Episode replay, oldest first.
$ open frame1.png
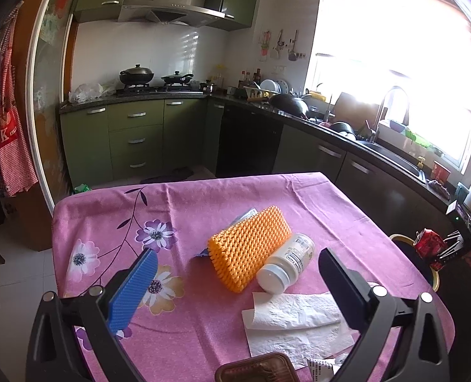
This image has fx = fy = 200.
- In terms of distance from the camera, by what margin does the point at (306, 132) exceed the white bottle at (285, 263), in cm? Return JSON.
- {"result_cm": 70.8}
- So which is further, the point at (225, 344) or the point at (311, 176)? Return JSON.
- {"result": "point at (311, 176)"}
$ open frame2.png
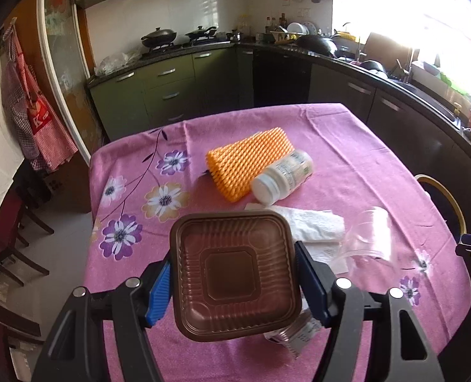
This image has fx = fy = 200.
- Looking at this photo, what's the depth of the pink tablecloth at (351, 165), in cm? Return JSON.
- {"result_cm": 29.5}
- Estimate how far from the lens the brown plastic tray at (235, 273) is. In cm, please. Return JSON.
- {"result_cm": 9.8}
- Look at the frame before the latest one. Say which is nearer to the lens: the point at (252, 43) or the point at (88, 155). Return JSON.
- {"result": "point at (88, 155)"}
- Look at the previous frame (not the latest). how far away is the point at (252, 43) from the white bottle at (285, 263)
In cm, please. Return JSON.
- {"result_cm": 212.9}
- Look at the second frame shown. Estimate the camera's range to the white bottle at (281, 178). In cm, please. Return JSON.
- {"result_cm": 22.5}
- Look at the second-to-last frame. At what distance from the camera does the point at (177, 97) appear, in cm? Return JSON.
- {"result_cm": 141.8}
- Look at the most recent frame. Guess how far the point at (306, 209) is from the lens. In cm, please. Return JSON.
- {"result_cm": 24.2}
